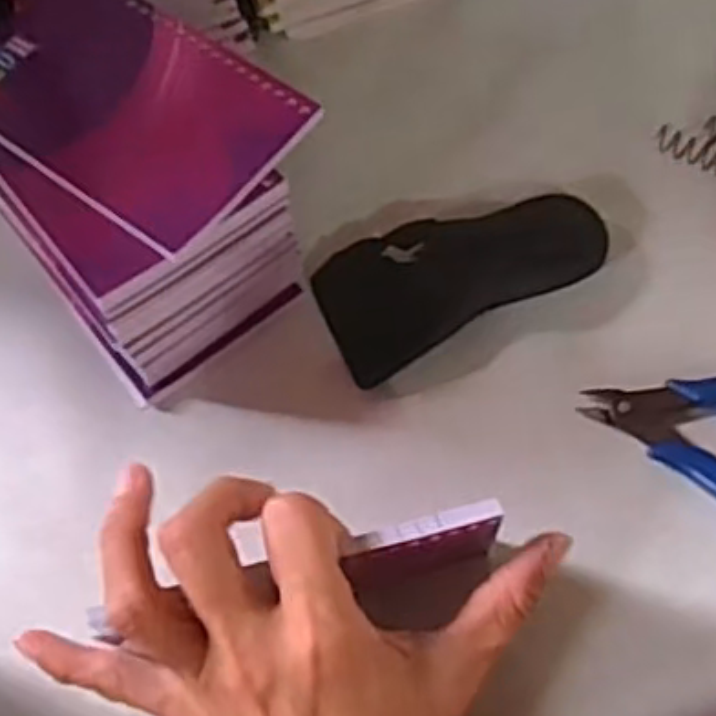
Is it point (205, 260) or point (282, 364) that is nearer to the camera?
point (205, 260)

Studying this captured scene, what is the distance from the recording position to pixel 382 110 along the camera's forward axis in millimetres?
500

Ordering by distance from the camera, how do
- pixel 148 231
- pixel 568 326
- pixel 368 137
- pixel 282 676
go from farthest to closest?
pixel 368 137 > pixel 568 326 > pixel 148 231 > pixel 282 676

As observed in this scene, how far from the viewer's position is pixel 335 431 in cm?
43.3

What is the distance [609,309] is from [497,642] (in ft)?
0.55

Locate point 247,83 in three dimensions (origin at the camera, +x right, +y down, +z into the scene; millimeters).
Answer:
(-41, -102, 400)

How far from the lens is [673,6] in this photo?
0.50 meters

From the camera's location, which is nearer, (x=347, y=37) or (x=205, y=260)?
(x=205, y=260)

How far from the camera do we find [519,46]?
1.666 feet

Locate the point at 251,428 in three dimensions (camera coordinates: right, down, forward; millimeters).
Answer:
(-43, 29, 436)

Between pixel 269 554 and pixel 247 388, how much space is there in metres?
0.13

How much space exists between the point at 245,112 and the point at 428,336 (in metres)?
0.11

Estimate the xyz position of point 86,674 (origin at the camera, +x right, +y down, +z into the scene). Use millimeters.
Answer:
(-86, 101, 341)

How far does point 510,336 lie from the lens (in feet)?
1.44

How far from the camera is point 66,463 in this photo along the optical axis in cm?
43.4

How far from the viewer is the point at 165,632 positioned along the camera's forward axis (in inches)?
12.23

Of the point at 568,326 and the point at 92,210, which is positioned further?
the point at 568,326

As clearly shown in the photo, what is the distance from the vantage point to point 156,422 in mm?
439

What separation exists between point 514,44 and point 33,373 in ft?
0.89

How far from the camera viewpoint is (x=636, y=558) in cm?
39.1

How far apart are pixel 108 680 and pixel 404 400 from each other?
0.16 metres

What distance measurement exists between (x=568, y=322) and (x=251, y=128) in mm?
152

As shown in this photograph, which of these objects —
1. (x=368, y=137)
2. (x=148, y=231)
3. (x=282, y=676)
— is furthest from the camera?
(x=368, y=137)
